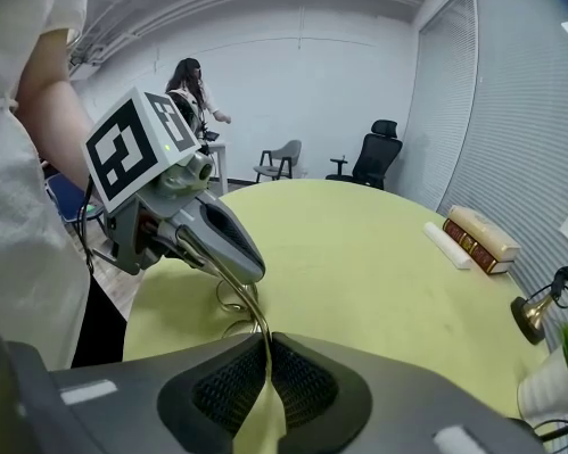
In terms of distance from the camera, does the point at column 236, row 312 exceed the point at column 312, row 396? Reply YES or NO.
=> YES
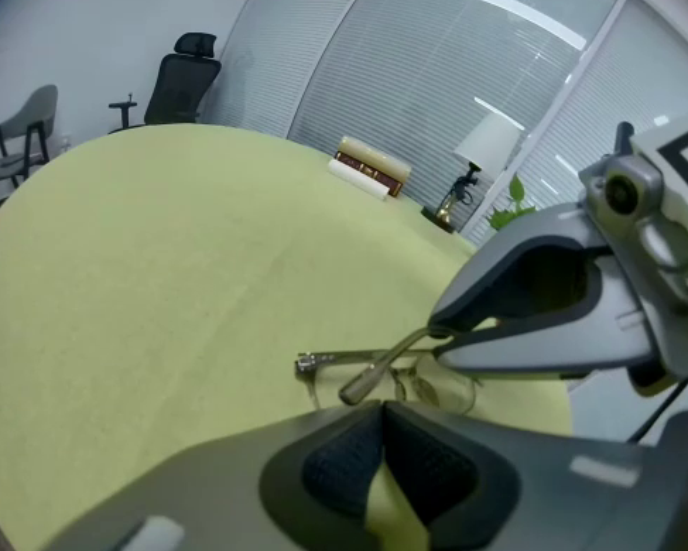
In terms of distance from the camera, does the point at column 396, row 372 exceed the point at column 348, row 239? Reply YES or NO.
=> NO
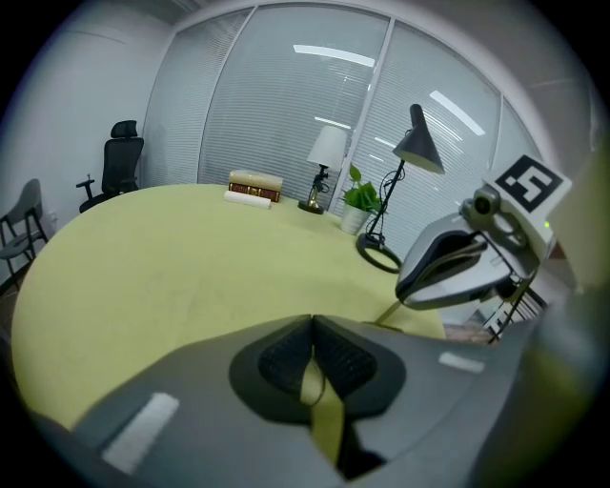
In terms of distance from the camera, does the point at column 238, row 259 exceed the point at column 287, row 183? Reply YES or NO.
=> NO
